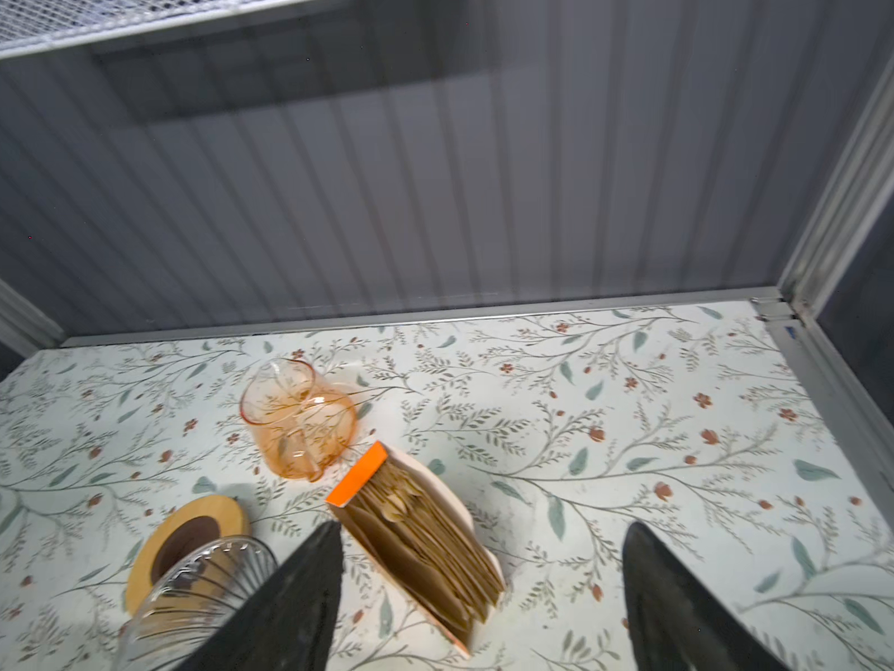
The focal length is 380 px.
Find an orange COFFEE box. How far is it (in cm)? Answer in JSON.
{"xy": [424, 540], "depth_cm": 26.7}
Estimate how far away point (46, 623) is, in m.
0.345
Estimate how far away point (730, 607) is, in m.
0.280
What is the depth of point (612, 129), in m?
0.391
